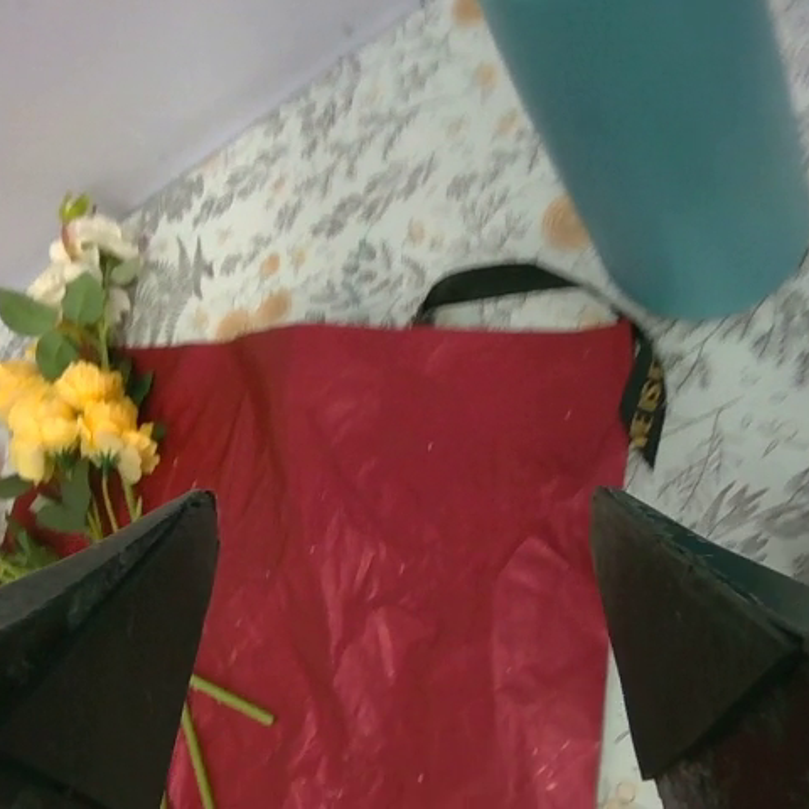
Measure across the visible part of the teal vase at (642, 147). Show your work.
Physical span ~ 8.4 cm
Opposite edges: (557, 169), (791, 111)
Span in the image = sqrt((791 - 557)**2 + (169 - 111)**2) = 241 px
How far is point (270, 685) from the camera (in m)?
0.433
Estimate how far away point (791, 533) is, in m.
0.315
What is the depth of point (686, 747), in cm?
9.8
